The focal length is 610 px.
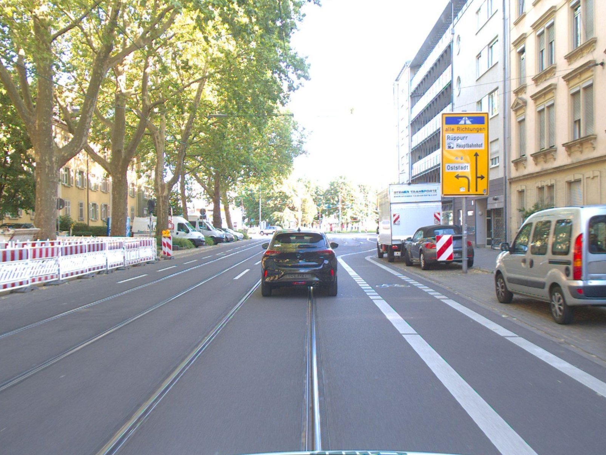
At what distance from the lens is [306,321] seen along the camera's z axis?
396 inches

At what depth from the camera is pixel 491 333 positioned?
29.0 ft

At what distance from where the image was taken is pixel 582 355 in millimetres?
7355

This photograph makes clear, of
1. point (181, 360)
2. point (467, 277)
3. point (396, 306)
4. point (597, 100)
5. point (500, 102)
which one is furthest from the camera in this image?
point (500, 102)

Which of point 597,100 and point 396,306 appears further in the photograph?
point 597,100

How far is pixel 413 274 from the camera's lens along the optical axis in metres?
19.3

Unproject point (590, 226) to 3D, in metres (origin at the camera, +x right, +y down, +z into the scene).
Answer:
(4.33, -0.02, 9.05)

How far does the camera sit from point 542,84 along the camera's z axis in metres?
27.6

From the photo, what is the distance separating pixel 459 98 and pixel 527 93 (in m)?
13.2

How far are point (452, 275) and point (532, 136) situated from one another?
1329 cm

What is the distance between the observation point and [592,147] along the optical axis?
74.3 ft

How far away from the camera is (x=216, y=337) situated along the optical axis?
8916mm

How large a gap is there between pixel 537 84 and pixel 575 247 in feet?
69.6

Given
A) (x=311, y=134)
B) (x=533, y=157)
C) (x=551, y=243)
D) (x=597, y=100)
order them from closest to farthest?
(x=551, y=243) < (x=597, y=100) < (x=533, y=157) < (x=311, y=134)

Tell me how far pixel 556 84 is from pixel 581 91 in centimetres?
252

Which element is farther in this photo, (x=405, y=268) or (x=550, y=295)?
(x=405, y=268)

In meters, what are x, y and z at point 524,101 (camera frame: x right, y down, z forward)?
(10.84, -5.89, 29.48)

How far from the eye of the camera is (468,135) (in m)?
18.9

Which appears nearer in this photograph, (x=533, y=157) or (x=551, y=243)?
(x=551, y=243)

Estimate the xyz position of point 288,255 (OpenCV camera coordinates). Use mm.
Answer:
(-307, 564, 12909)

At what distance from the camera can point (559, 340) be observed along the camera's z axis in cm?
830

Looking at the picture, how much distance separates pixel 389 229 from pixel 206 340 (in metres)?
18.5

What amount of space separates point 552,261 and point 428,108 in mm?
48740
